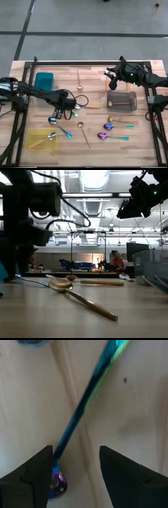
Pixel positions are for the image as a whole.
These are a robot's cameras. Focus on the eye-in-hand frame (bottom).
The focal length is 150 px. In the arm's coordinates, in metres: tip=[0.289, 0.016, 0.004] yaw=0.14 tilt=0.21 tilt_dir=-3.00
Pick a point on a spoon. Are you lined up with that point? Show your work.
Spoon: pixel (58, 483)
Going straight down, the gripper lands at: (79, 442)
Offset right in the picture ≈ -0.016 m
Offset up in the picture ≈ -0.036 m
Picture right, in the arm's axes = (cos(yaw), sin(yaw)) = (cos(0.14), sin(0.14)) = (0.990, 0.140)
Picture up, in the arm's axes = (-sin(yaw), cos(yaw)) = (-0.140, 0.990)
Move = offset right × picture right + offset up × picture up = -0.016 × (0.990, 0.140) + (-0.036) × (-0.140, 0.990) = (-0.011, -0.038) m
Target = tip + move = (0.289, 0.016) + (-0.011, -0.038) = (0.278, -0.022) m
Length of the move = √((-0.011)² + (-0.038)²) = 0.040 m
Lined up (within 0.02 m)? 0.040 ≥ 0.02, so no
